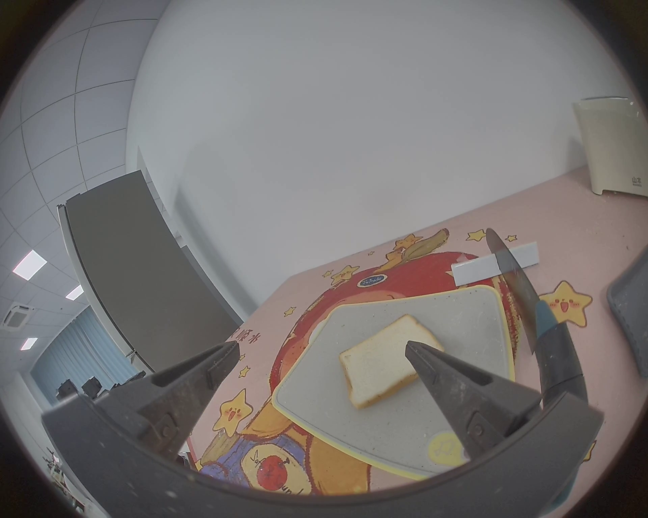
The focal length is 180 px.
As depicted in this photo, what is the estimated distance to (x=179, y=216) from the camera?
1.003 m

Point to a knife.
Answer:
(524, 297)

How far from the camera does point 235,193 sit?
2.116 ft

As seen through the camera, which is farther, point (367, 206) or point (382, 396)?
point (367, 206)

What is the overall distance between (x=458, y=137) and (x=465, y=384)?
45.0cm

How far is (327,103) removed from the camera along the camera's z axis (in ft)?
1.151

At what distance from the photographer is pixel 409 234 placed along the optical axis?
1.397 ft

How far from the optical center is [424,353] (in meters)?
0.078

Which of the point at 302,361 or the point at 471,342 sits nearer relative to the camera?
the point at 471,342

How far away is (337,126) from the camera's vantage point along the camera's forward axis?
375mm

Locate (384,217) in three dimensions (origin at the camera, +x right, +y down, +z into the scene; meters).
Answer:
(0.163, -0.108, 0.443)

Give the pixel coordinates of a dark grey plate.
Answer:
(631, 314)

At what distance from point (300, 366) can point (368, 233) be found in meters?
0.380

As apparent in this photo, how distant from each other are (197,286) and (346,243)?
0.751 m

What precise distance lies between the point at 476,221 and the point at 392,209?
0.660 feet

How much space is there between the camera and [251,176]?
568 millimetres

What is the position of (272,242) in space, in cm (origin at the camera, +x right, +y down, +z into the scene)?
(-20.4, -6.3, 68.6)

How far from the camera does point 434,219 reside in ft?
1.262

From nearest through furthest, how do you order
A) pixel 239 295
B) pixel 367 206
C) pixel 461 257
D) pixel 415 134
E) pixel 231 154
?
pixel 461 257
pixel 415 134
pixel 367 206
pixel 231 154
pixel 239 295
